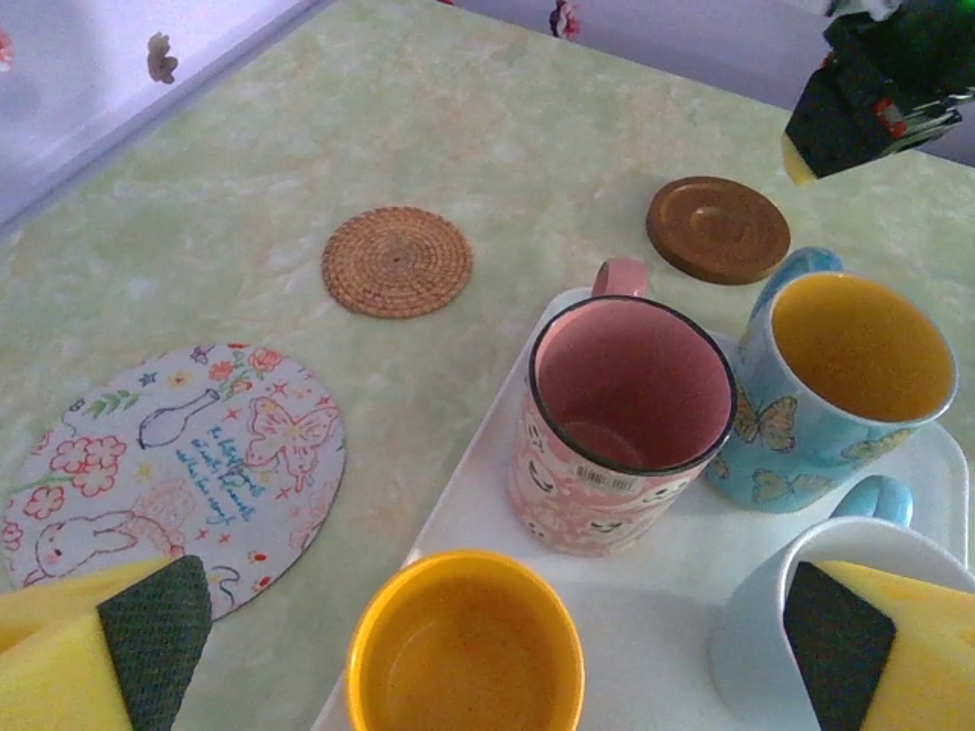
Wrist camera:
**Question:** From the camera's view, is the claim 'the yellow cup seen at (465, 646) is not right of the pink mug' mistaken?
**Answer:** No

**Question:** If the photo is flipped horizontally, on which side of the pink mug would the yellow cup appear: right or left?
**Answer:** Right

